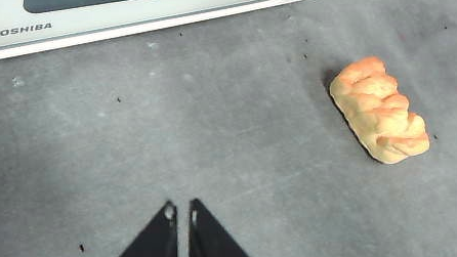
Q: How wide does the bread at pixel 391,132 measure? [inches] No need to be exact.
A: 2 inches
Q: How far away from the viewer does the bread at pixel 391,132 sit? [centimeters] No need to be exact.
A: 43 centimeters
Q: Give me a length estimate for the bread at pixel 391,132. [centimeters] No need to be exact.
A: 10 centimeters
